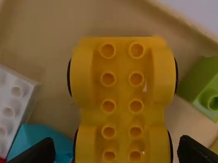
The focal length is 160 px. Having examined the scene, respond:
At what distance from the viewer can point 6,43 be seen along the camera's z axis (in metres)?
0.12

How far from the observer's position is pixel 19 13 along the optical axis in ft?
0.40

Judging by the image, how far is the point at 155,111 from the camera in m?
0.08

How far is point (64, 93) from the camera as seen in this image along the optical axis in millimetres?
127

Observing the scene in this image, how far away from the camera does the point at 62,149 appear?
0.11 m

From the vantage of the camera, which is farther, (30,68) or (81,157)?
(30,68)

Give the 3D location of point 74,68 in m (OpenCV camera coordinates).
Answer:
(-0.015, -0.006, 0.073)

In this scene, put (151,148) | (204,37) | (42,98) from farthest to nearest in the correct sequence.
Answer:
(42,98) → (204,37) → (151,148)

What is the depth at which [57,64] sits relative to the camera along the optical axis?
0.12 meters

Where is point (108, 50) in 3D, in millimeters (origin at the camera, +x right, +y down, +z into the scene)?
(0, -15, 77)

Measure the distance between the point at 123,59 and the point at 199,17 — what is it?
0.253 ft

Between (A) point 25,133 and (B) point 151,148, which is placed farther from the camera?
(A) point 25,133

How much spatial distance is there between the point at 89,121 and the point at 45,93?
0.06 metres

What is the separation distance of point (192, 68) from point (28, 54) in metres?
0.12

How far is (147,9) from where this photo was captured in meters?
0.11

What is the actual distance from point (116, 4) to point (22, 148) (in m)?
0.12

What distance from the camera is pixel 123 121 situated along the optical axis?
81 mm
